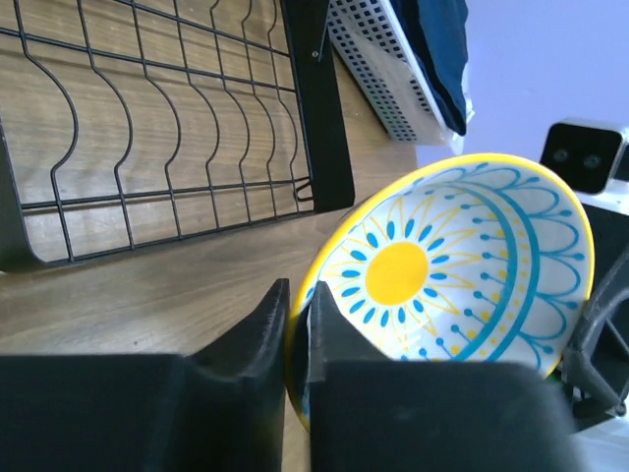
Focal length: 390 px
(1) I'd like the distance from the camera to the spot at pixel (446,252).
A: 159 cm
B: 36 cm
C: 76 cm
D: 17 cm
Solution: D
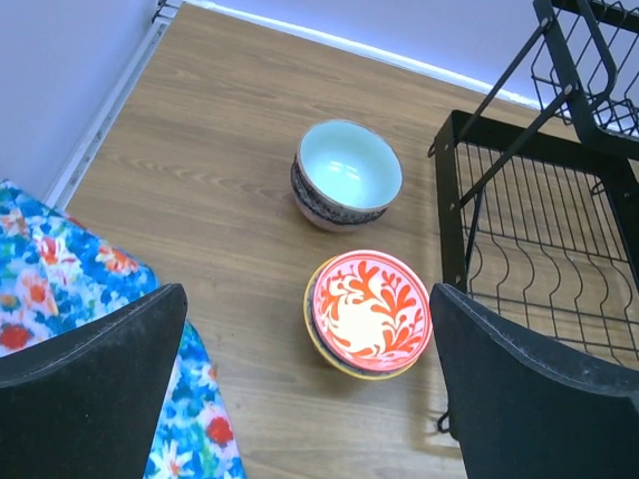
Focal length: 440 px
(2) I'd like the distance from the camera to the spot at pixel (516,165).
A: 192 cm
B: 134 cm
C: 65 cm
D: 94 cm
Solution: C
